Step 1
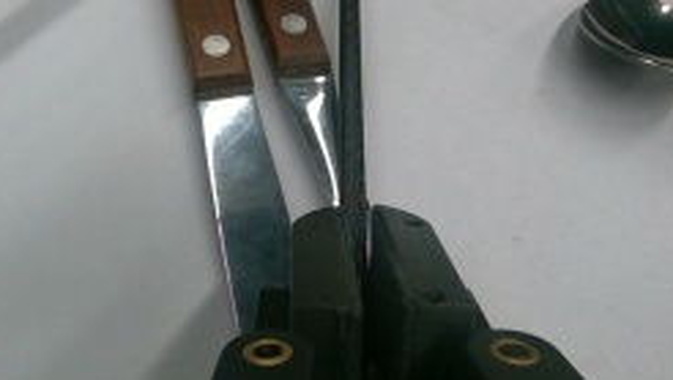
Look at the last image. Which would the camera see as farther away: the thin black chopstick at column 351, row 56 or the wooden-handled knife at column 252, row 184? The farther one is the thin black chopstick.
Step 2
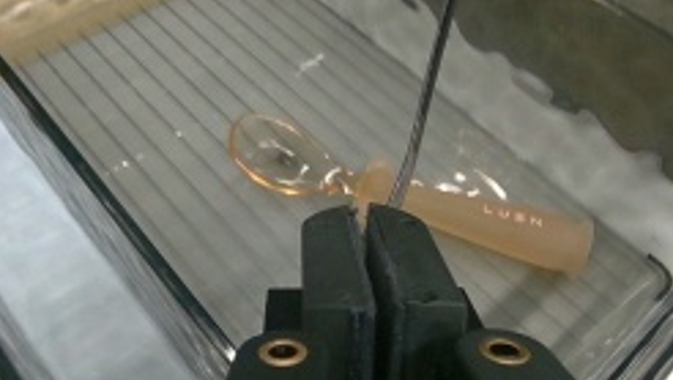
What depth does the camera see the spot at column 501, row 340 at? Looks like 7.4 cm.
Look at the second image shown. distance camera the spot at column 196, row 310 11.0 cm from the camera.
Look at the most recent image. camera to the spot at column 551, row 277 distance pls Close to 21.2 cm.
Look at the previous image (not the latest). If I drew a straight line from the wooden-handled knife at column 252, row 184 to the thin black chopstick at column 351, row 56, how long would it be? Estimated: 4.5 cm.
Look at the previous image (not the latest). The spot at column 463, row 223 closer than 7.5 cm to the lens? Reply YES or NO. NO
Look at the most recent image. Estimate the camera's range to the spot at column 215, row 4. It's about 28.2 cm away.
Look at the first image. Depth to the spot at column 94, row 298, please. About 11.0 cm from the camera.
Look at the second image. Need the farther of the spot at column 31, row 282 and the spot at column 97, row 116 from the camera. The spot at column 97, row 116, I'd say.
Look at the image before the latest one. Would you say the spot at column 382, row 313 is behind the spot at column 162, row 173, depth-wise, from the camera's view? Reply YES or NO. NO
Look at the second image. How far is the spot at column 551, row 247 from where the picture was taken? Approximately 20.8 cm.
